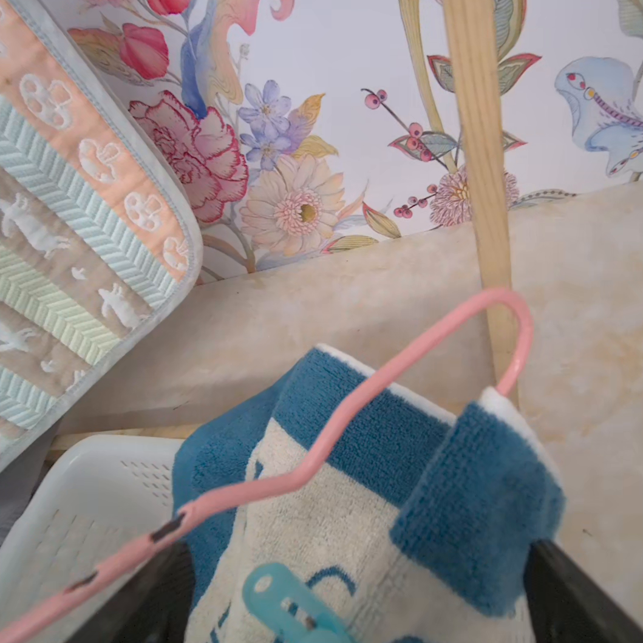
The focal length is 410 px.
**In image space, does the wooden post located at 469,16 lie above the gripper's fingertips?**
Yep.

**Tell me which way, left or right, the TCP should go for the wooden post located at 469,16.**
right

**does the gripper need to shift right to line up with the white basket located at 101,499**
Nope.

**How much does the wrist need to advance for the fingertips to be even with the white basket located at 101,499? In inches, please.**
6.5

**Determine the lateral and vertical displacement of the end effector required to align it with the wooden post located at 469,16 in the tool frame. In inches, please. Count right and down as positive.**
[1.2, -4.4]

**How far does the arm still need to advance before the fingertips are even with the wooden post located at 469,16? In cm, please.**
7.7

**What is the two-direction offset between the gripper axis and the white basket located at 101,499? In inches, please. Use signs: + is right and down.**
[-7.8, 6.0]

